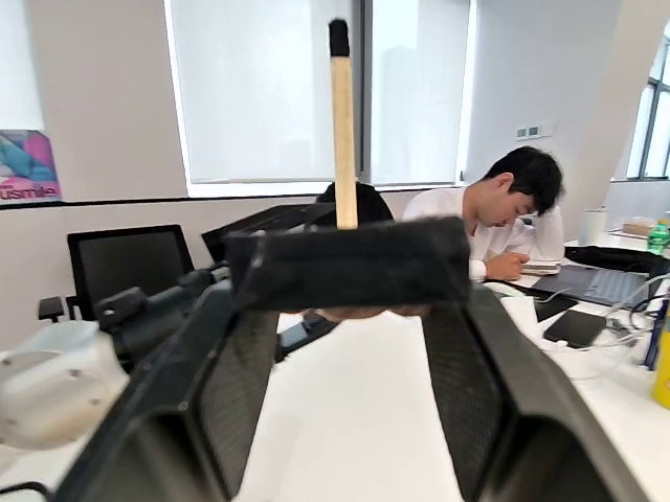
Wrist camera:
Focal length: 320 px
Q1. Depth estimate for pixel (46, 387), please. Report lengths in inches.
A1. 6.1 inches.

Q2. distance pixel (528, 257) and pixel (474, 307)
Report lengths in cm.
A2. 107.8 centimeters.

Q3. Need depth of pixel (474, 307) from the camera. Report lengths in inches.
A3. 2.7 inches.

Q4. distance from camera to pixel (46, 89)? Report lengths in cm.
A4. 122.1 centimeters.

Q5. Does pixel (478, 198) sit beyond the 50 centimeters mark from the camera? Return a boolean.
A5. True

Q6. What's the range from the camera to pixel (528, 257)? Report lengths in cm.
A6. 99.4 centimeters.

